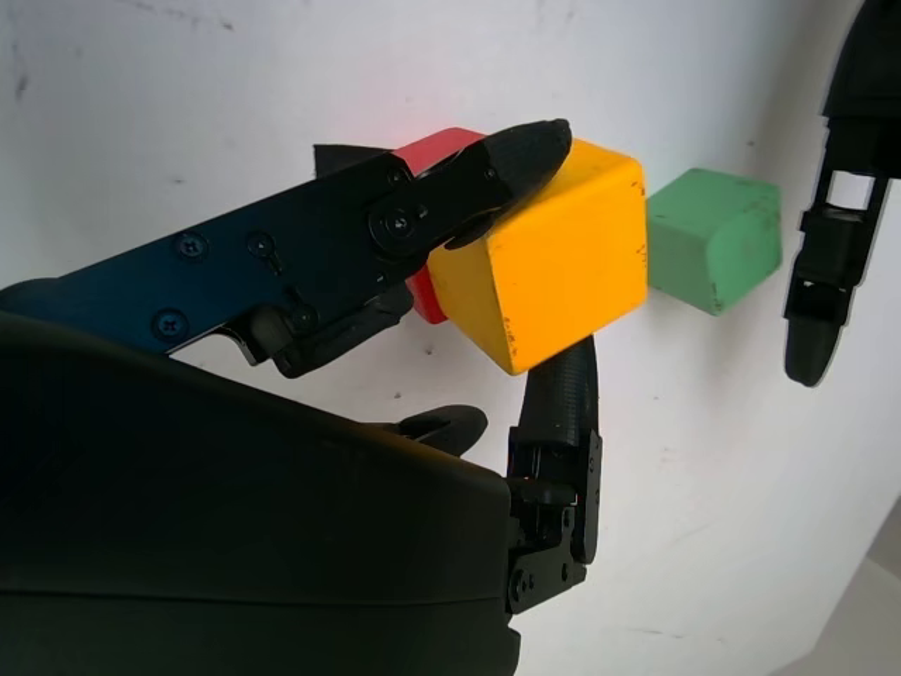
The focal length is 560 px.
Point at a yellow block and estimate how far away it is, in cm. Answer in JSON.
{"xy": [542, 272], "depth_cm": 14.1}
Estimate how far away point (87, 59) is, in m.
0.156
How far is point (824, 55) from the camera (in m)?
0.299
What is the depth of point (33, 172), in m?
0.161
